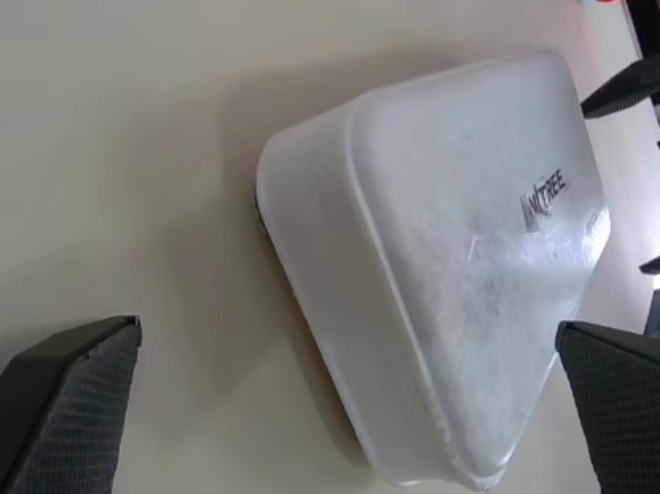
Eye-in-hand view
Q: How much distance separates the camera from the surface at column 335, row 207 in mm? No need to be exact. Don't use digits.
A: One hundred ten millimetres.
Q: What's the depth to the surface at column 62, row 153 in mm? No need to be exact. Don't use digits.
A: One hundred millimetres.
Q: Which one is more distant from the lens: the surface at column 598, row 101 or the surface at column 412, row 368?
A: The surface at column 598, row 101.
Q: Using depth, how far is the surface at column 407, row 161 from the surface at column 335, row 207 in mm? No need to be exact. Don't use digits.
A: Eighteen millimetres.
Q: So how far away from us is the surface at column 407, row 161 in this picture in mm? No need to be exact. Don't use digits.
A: One hundred eighteen millimetres.
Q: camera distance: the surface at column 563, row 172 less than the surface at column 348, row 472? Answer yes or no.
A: No.
